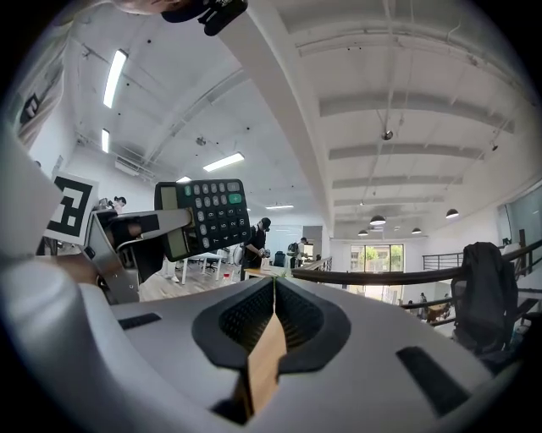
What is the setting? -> A large, white-ceilinged indoor workspace
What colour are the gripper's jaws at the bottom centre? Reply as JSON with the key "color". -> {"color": "black"}
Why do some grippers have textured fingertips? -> To improve grip and reduce slipping
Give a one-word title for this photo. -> Workspace
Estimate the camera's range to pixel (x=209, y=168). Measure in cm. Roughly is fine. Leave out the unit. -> 291
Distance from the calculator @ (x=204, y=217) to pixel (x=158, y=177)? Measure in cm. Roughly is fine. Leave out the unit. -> 755
